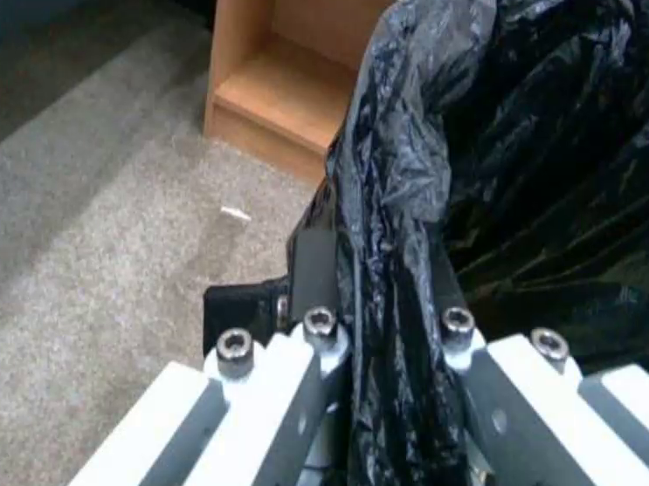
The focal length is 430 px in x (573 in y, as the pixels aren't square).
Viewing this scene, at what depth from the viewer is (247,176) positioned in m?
0.712

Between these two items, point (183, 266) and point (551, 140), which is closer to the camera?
point (551, 140)

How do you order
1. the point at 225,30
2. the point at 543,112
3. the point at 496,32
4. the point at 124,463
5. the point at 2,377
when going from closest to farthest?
the point at 124,463 → the point at 496,32 → the point at 543,112 → the point at 2,377 → the point at 225,30

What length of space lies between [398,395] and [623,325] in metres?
0.167

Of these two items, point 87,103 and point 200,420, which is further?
point 87,103

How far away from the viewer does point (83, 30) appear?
832 mm

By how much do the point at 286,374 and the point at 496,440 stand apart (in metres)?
0.043

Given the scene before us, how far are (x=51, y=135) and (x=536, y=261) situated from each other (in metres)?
0.681

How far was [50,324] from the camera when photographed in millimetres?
465

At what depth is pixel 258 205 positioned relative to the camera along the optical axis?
0.679 m

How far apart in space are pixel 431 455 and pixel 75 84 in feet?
2.681

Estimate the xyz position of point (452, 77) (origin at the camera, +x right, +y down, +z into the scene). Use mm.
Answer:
(40, -39, 131)

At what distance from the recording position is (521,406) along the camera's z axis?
77 mm

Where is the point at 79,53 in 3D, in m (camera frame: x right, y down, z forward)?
(-0.460, -0.266, 0.779)

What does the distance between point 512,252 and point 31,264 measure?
52.5 centimetres

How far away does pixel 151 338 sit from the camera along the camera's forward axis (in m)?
0.491

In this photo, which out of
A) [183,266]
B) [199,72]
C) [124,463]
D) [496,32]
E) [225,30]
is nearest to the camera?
[124,463]

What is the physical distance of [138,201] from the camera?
1.993 ft

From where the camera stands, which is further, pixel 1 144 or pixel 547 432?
pixel 1 144

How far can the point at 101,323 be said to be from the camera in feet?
1.582

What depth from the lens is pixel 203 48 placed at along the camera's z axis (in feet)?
3.055

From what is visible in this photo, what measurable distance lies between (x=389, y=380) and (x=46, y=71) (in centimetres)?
83.7

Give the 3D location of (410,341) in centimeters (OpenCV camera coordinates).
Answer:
(1.9, 1.6, 9.4)
